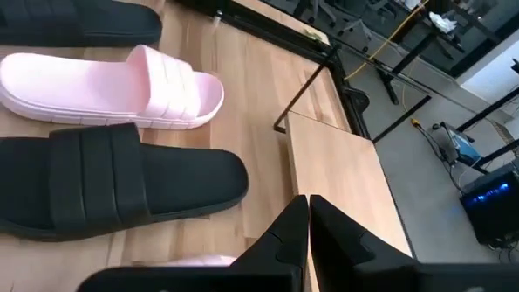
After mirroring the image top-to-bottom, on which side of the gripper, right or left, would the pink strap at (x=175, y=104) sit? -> left
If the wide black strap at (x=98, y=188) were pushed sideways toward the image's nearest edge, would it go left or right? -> left
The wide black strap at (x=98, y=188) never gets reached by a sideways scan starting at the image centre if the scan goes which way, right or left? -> right
